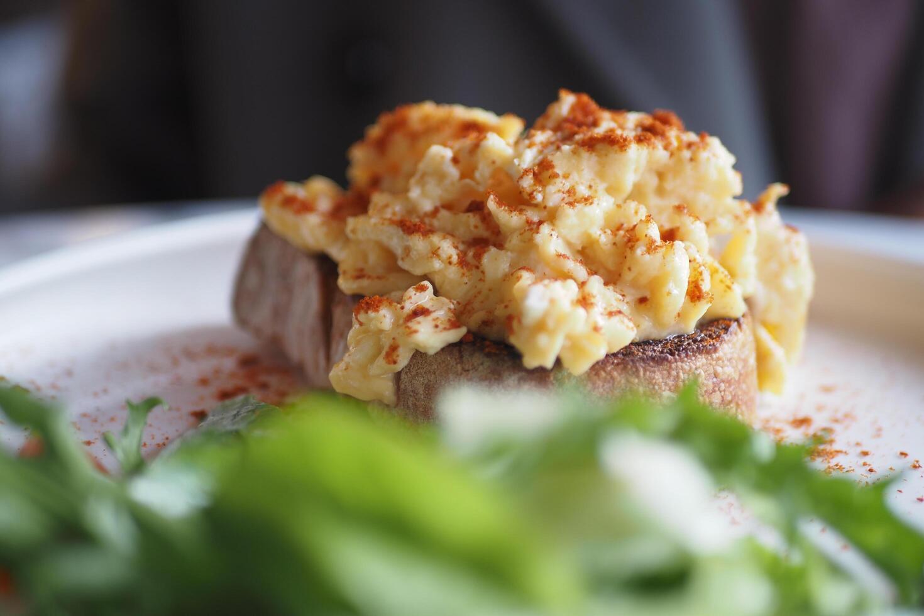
- Give me the depth of the scrambled egg. Report lengths in cm. Roughly is fine. Just the number.
= 23
- Roughly how long would you say the scrambled egg is, in cm? Roughly is fine. Just the number.
= 10
